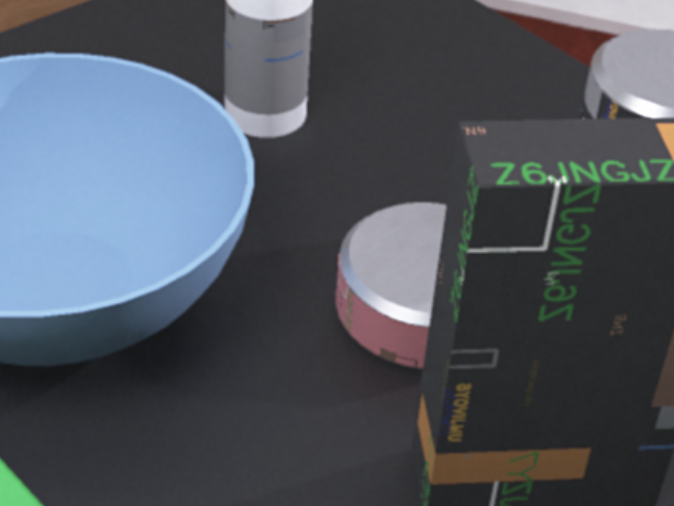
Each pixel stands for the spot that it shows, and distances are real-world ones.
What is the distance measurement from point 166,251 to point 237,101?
11.9cm

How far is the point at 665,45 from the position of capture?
655 mm

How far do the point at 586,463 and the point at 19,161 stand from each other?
317 mm

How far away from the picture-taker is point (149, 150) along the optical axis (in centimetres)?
69.5

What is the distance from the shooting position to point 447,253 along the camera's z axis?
0.518m

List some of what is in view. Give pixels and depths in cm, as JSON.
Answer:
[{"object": "bottle", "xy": [268, 20], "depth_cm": 71.9}, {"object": "box", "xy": [574, 308], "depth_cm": 50.8}, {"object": "bowl", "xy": [42, 205], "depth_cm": 69.9}]

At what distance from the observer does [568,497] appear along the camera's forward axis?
1.904 ft

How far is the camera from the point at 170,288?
1.880ft

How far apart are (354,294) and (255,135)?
166mm

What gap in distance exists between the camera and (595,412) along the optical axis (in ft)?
1.795

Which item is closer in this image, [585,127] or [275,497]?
[585,127]

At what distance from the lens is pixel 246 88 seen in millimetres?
749

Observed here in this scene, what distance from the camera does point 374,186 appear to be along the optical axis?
29.17 inches

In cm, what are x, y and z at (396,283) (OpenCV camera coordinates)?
(2.7, 1.4, 63.3)

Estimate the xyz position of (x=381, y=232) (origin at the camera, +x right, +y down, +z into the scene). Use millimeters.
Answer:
(21, -9, 659)

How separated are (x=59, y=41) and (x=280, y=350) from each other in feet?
0.936
